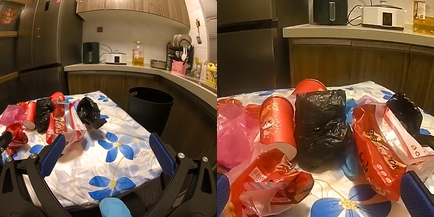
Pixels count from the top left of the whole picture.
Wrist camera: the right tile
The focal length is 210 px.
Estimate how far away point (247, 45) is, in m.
0.93
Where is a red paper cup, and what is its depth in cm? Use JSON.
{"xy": [276, 123], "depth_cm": 29.2}
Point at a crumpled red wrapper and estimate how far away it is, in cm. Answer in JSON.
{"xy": [268, 191], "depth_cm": 18.7}
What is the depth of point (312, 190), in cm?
25.7
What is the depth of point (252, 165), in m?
0.20
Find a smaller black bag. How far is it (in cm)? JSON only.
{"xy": [410, 116], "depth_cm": 33.6}
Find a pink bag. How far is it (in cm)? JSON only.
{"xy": [224, 140], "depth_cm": 21.5}
